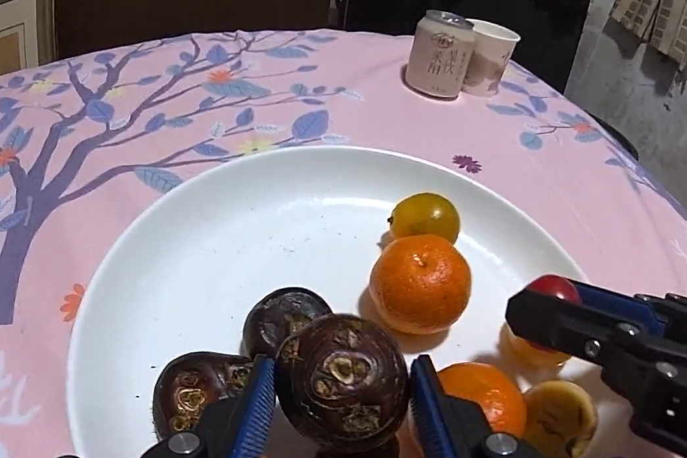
(1) is the orange at (419, 280) too wide for a gripper opening of 9cm? Format: JSON
Solution: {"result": false}
(2) which direction does the orange at (419, 280) need to be dragged to reach the white plate at (261, 223), right or left? Format: JSON
Solution: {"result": "left"}
(3) In the frame, which way do you look from the paper cup to find the orange at (419, 280): down or up? Format: JSON
Solution: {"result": "down"}
